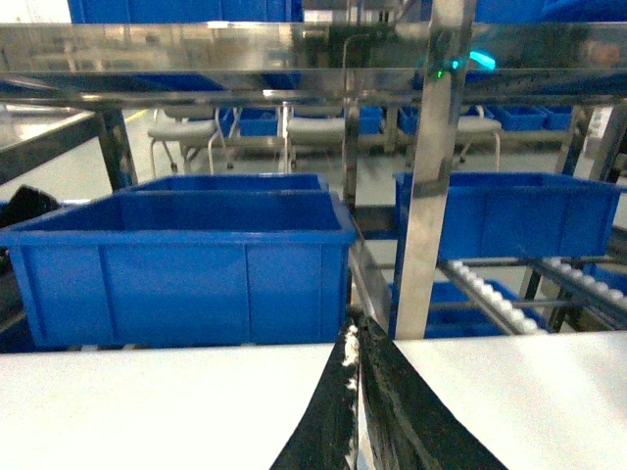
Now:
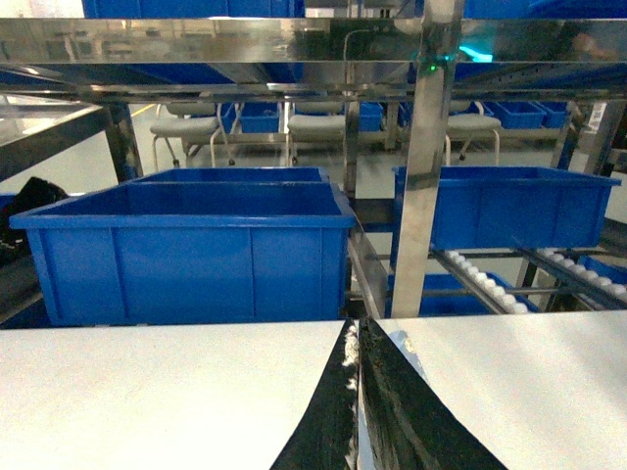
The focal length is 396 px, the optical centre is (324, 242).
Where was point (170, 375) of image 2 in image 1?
[159, 405]
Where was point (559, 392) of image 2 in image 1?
[578, 423]
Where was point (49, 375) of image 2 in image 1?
[28, 406]
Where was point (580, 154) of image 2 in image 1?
[585, 159]
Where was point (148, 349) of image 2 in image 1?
[136, 375]
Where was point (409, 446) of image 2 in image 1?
on the gripper
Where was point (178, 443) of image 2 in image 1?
out of view
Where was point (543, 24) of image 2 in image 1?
[560, 28]
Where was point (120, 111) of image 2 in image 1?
[114, 116]
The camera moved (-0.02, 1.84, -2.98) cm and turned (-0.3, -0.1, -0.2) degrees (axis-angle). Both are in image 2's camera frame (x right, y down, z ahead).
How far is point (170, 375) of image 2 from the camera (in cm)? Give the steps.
Match in image 1: (159, 405)
Lens distortion: small
Without the rotation = (159, 405) rotated by (0.3, 0.1, 0.2) degrees = (160, 402)
Parallax in y = 402 - 375 = 27 px
Pixels from centre = 402 - 242 = 160 px
Depth = (focal length * move down - pixels from centre * move ahead) / parallax = (396 * 1.84 - 160 * (-2.98)) / 27 = (728.64 - (-476.8)) / 27 = 1205.44 / 27 = 44.6 cm
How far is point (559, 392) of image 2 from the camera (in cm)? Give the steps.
Match in image 1: (578, 423)
Lens distortion: small
Without the rotation = (578, 423) rotated by (0.3, 0.1, 0.2) degrees = (578, 422)
Parallax in y = 422 - 392 = 30 px
Pixels from centre = 422 - 242 = 180 px
Depth = (focal length * move down - pixels from centre * move ahead) / parallax = (396 * 1.84 - 180 * (-2.98)) / 30 = (728.64 - (-536.4)) / 30 = 1265.04 / 30 = 42.2 cm
